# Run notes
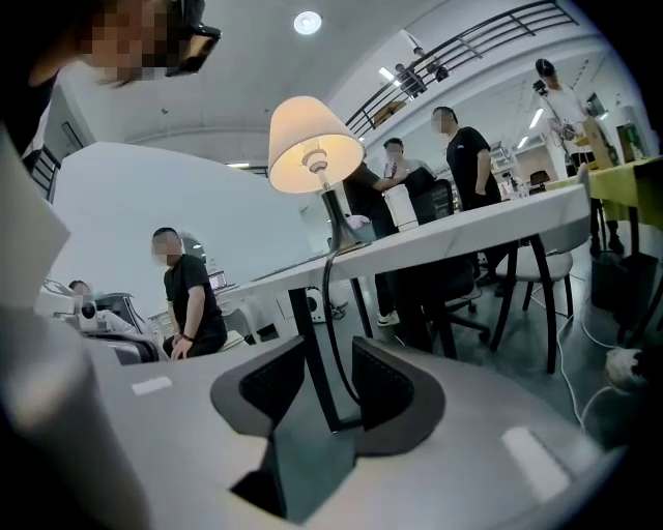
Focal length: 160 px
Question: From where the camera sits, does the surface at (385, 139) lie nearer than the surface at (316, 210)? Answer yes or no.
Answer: Yes.

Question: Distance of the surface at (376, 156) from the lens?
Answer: Roughly 2.8 m.

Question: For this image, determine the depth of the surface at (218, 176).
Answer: Roughly 1.8 m.

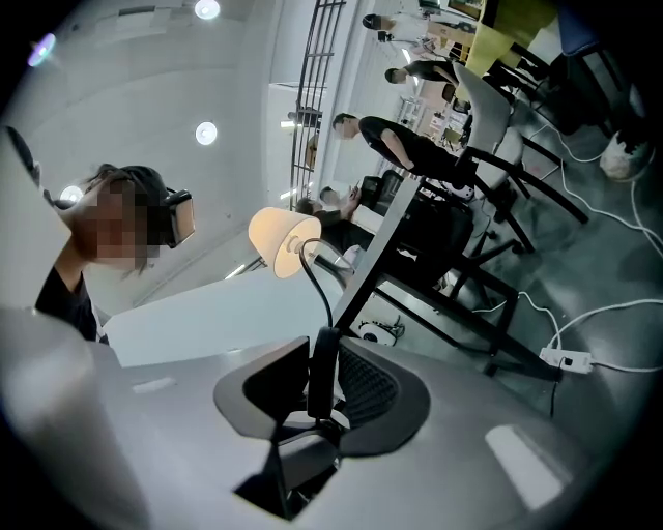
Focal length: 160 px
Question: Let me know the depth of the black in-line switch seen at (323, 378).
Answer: Roughly 0.1 m.

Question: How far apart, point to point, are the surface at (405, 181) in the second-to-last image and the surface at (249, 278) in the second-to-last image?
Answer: Roughly 2.0 m.

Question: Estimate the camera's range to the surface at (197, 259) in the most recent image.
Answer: Roughly 4.8 m.

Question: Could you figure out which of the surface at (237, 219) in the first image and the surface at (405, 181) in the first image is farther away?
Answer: The surface at (237, 219) in the first image.

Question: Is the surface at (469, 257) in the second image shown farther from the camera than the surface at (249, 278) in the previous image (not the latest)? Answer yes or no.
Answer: No.

